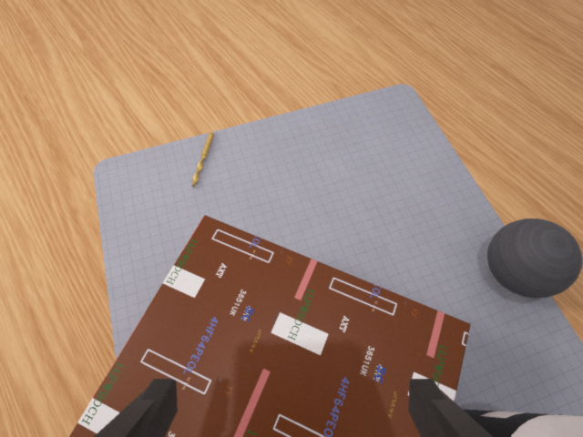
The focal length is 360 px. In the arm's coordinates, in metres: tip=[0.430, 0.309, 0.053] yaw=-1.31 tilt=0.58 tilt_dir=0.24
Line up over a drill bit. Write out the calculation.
Drill bit: pixel (203, 157)
Spot straight below the gripper: (290, 396)
Error right in the image ≈ -0.091 m
Error up in the image ≈ 0.229 m
Image right, in the arm's axes = (cos(yaw), sin(yaw)) = (cos(-1.31), sin(-1.31)) = (0.258, -0.966)
Image up, in the arm's axes = (-sin(yaw), cos(yaw)) = (0.966, 0.258)
Move = error right · image right + error up · image up = -0.091 · (0.258, -0.966) + 0.229 · (0.966, 0.258) = (0.198, 0.147) m
Goal = tip + move = (0.430, 0.309) + (0.198, 0.147) = (0.628, 0.456) m
Length of the move = √(0.198² + 0.147²) = 0.247 m
Lined up already (within 0.02 m)? 0.247 ≥ 0.02, so no
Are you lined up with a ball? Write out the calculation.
Ball: pixel (535, 258)
Spot straight below the gripper: (290, 396)
Error right in the image ≈ 0.187 m
Error up in the image ≈ 0.095 m
Image right, in the arm's axes = (cos(yaw), sin(yaw)) = (cos(-1.31), sin(-1.31)) = (0.258, -0.966)
Image up, in the arm's axes = (-sin(yaw), cos(yaw)) = (0.966, 0.258)
Move = error right · image right + error up · image up = 0.187 · (0.258, -0.966) + 0.095 · (0.966, 0.258) = (0.140, -0.156) m
Goal = tip + move = (0.430, 0.309) + (0.140, -0.156) = (0.570, 0.153) m
Length of the move = √(0.140² + (-0.156)²) = 0.210 m
Lined up (within 0.02 m)? 0.210 ≥ 0.02, so no
